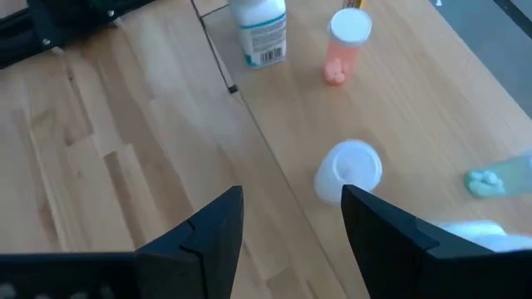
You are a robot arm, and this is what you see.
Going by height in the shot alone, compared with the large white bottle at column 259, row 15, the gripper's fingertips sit lower.
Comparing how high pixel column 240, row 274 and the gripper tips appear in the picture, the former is lower.
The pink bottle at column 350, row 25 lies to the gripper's right.
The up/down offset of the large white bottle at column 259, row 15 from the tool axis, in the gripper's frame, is 7.7 cm up.
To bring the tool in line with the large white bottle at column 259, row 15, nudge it left.
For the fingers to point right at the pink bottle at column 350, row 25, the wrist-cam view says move up.
